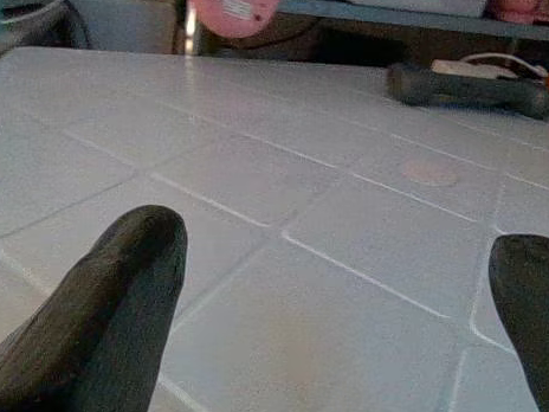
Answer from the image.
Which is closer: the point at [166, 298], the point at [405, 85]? the point at [166, 298]
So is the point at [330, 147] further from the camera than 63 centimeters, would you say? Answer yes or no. no
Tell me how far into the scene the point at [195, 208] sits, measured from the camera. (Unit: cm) Maybe 30.2 centimeters.
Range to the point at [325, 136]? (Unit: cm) 43.8 centimeters or so.
